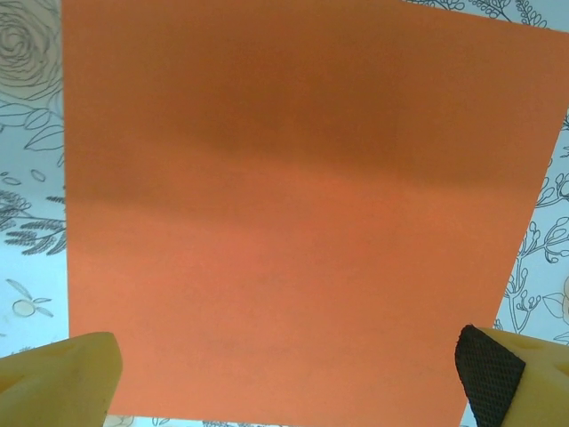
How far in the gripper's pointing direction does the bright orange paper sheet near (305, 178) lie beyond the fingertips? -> 2.4in
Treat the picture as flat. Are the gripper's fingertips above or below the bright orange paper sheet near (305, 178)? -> below
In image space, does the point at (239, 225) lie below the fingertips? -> no
